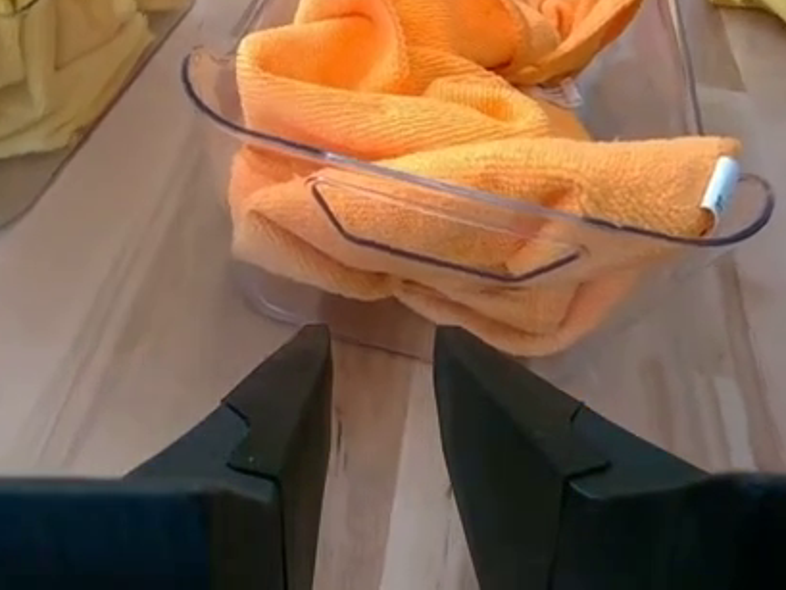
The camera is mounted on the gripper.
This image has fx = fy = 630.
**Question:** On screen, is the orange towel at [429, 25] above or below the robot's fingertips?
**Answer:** Above

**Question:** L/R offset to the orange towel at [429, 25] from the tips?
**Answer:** Right 0.026 m

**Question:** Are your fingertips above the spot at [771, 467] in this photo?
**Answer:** Yes

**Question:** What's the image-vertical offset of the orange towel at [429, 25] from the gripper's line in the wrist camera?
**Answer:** Up 0.055 m

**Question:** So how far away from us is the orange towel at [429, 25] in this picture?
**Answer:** 0.238 m

